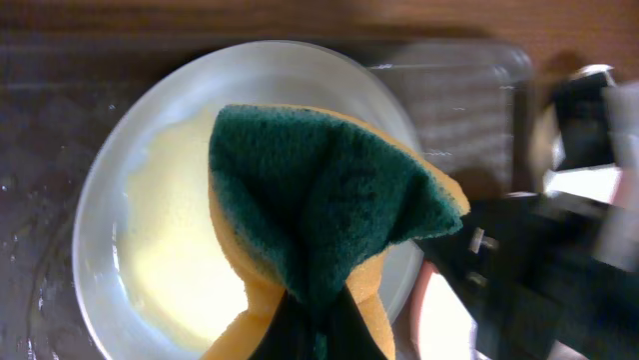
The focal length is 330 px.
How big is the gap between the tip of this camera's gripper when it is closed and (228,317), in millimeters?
102

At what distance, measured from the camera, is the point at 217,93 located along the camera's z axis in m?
0.156

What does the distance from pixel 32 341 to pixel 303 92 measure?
0.167 meters

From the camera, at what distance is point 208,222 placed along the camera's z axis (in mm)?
163

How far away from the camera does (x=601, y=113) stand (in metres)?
0.137

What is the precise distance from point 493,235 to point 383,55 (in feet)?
0.412

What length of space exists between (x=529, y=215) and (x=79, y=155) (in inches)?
8.03

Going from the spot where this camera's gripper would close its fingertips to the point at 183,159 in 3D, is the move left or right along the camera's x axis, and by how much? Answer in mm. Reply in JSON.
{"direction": "left", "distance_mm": 64}

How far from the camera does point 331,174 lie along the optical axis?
0.084 m

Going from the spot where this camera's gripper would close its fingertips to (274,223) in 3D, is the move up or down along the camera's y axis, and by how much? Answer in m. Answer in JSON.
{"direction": "up", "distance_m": 0.023}

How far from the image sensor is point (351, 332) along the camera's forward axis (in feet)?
0.210

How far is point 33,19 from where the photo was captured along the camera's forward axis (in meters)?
0.122

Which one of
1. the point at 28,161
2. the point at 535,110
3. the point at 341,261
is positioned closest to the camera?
the point at 341,261

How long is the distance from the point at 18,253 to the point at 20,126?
1.97 inches

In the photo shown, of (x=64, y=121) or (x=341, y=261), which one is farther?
(x=64, y=121)

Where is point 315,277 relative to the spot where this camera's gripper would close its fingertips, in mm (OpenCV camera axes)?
(0, -10, -15)

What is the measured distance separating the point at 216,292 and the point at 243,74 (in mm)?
113

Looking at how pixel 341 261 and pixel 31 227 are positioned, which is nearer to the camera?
pixel 341 261

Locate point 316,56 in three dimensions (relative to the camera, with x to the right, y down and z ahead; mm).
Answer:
(-3, -70, 181)

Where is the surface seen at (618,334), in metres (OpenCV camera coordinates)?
(0.117, 0.060, 0.127)

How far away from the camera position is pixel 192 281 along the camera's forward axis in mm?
163

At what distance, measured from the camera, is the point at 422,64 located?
22.5 cm

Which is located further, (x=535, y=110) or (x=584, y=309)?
(x=535, y=110)

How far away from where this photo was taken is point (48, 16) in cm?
12.4

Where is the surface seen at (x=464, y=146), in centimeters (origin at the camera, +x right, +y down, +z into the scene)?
(11.6, -2.7, 25.9)

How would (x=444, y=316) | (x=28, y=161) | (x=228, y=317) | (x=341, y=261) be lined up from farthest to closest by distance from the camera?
(x=444, y=316)
(x=228, y=317)
(x=28, y=161)
(x=341, y=261)

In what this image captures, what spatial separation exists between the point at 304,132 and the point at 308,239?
27mm
